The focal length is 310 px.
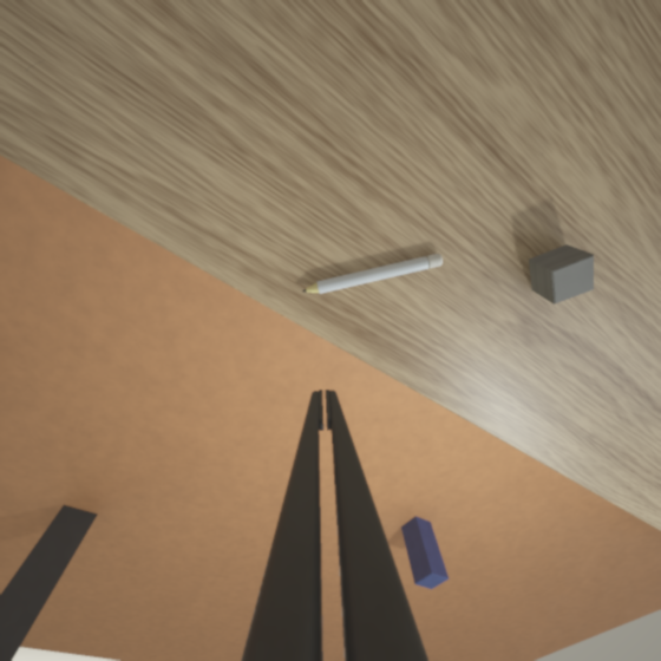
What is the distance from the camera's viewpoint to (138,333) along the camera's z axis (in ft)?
3.988

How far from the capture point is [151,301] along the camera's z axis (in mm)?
1154

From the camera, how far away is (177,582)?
2.186 metres

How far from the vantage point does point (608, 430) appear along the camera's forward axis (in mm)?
321

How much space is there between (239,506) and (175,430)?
66.1 cm

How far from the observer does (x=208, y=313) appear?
1.189 meters

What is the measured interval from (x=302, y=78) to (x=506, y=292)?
0.194m

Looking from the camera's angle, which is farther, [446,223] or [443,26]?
[446,223]

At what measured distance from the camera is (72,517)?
1.681m

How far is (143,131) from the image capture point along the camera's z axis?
0.176 m

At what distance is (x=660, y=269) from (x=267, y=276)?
291 mm

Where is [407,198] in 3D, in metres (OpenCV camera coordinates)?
(0.049, -0.084, 0.201)

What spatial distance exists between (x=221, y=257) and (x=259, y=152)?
7.0cm

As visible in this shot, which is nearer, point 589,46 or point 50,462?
point 589,46

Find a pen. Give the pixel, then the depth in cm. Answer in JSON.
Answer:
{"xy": [375, 274], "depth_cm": 21.6}

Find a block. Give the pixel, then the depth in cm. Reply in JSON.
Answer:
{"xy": [562, 273], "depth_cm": 20.3}

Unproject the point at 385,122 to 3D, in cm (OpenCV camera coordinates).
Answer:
(3.1, -11.9, 18.0)

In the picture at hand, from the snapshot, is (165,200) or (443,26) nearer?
(443,26)

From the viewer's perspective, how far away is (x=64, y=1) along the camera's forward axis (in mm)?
149
